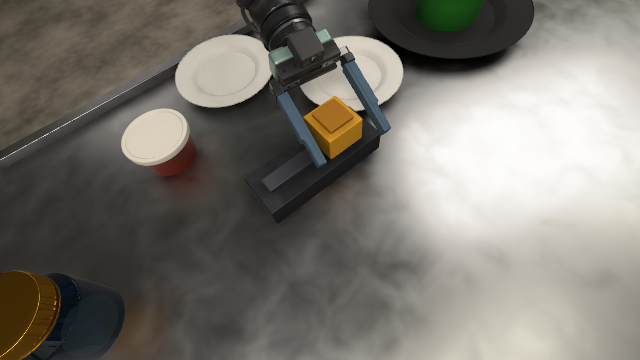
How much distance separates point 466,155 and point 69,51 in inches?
103.92

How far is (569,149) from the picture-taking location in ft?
1.371

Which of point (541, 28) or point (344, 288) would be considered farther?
point (541, 28)

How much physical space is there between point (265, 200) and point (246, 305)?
12.3 centimetres

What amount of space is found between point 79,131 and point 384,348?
0.559 m

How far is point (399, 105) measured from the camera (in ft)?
1.569

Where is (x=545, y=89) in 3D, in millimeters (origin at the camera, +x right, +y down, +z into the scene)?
(341, -137, 469)

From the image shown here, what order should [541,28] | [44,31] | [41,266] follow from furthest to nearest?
[44,31] > [541,28] > [41,266]

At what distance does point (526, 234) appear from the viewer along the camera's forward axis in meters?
0.369

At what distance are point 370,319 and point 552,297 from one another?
0.649 feet

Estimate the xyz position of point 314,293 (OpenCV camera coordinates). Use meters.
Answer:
(-0.006, 0.131, 0.357)

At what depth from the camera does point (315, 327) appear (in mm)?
340

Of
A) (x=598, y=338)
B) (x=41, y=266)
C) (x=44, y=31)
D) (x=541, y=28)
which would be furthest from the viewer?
(x=44, y=31)

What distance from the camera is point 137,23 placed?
2168 millimetres

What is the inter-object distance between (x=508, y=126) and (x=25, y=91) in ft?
8.570

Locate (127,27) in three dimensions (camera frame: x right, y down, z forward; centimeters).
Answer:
(-133.8, -106.0, 215.5)

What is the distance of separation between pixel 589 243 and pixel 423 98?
0.279m

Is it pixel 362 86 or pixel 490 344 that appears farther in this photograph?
pixel 362 86

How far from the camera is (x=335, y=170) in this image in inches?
15.80

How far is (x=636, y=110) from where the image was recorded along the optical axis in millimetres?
438

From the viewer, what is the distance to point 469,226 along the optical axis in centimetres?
37.9

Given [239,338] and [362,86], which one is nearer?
[239,338]

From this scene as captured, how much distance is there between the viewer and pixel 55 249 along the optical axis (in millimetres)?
411
